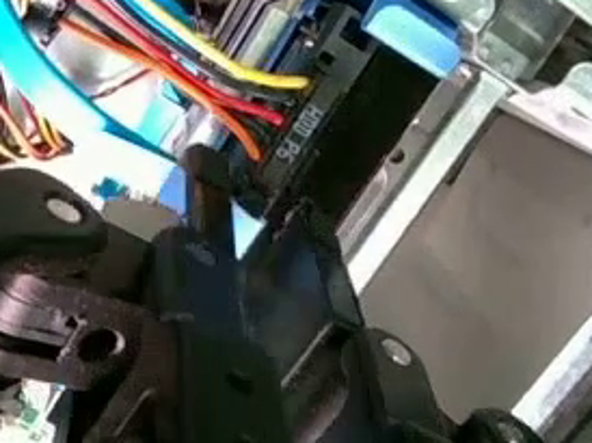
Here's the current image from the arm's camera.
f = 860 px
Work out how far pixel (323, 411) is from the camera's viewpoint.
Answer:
125mm
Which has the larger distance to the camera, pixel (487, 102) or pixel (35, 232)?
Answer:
Pixel (487, 102)
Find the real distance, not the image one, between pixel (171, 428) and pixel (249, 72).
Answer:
81mm
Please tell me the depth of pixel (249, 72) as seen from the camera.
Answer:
151mm
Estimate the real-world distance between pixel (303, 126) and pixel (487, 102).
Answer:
36mm
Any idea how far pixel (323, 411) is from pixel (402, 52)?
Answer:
63mm
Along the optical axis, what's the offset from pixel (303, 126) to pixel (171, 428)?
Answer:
-64mm
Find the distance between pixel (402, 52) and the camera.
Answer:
150mm
